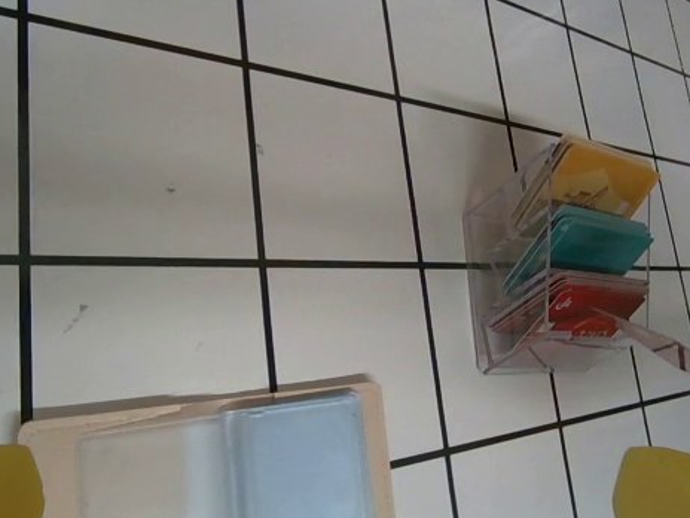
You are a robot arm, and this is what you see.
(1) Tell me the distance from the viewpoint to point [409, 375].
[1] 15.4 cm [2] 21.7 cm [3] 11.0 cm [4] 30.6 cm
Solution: [4]
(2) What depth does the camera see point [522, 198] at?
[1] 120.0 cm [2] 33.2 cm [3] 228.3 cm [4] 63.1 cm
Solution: [2]
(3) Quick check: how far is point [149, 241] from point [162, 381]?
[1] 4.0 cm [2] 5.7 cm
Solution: [2]
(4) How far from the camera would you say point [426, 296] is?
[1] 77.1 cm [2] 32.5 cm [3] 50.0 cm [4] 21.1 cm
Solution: [2]
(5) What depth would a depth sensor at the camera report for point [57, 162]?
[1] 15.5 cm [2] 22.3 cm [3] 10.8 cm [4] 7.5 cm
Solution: [2]
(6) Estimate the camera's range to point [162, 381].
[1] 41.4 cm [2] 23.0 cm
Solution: [2]
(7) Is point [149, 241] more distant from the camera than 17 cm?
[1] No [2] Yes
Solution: [2]
